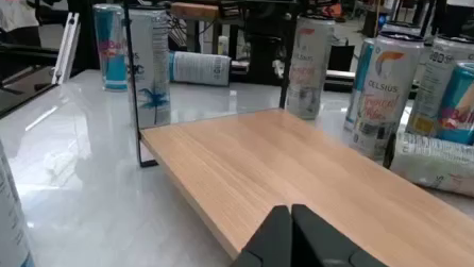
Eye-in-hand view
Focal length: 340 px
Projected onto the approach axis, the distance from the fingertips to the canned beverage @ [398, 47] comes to 32.0 centimeters.
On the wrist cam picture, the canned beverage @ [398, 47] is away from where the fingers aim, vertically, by 4.6 centimeters up.
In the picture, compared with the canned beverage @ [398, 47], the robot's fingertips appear lower.
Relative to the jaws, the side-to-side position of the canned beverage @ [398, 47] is 15.5 centimeters to the right.
